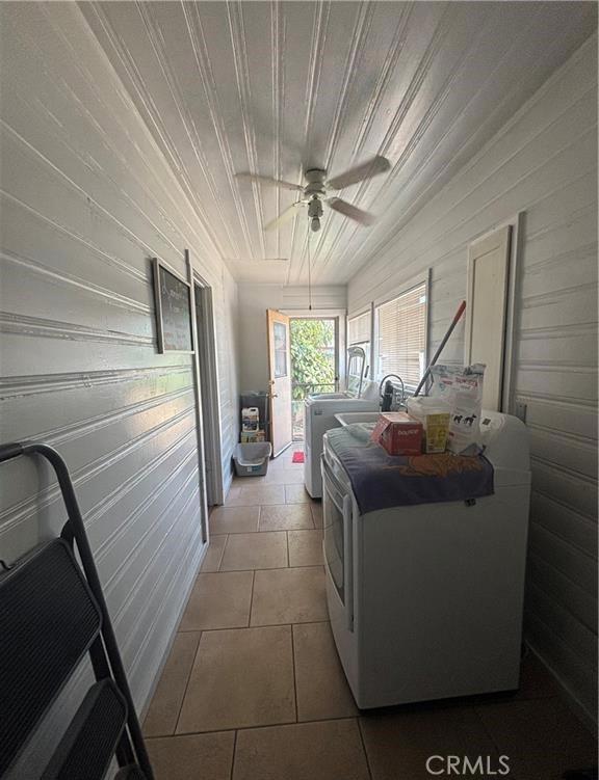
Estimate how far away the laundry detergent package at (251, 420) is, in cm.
420.3
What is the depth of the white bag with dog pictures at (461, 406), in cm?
117.7
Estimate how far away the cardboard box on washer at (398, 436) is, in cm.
120.3
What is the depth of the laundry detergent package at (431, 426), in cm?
121.2
